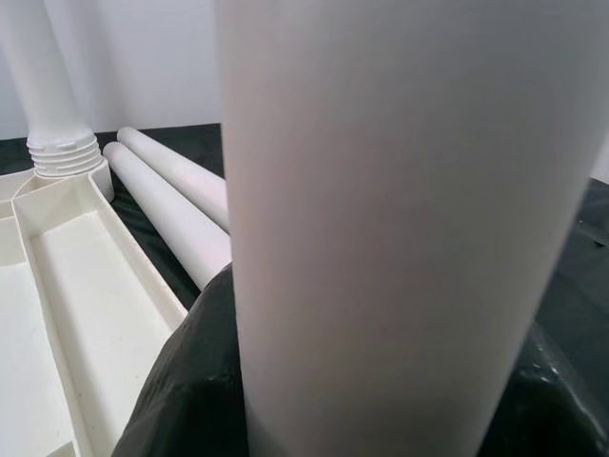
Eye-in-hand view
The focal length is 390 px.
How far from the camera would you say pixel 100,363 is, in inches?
Approx. 8.3 in.

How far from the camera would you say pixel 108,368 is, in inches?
Approx. 8.2 in.

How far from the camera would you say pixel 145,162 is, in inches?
Approx. 15.1 in.

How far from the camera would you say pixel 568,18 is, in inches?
Approx. 1.6 in.

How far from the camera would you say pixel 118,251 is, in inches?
Approx. 11.9 in.

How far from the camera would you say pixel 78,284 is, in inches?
Approx. 10.6 in.

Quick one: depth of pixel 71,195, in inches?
Approx. 13.5 in.

